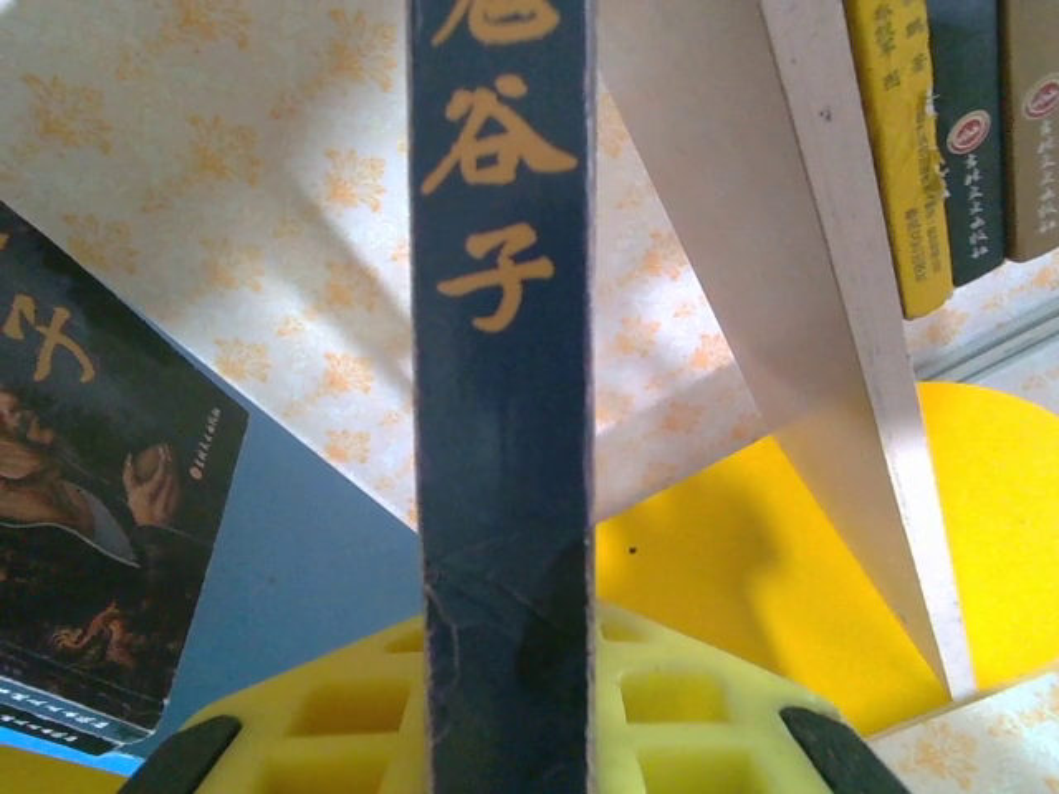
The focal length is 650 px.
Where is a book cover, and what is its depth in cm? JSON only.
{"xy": [119, 439], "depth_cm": 21.6}
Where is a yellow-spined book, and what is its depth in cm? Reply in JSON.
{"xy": [887, 28], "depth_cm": 10.5}
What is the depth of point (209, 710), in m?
0.07
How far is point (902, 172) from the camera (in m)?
0.12
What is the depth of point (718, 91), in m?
0.15
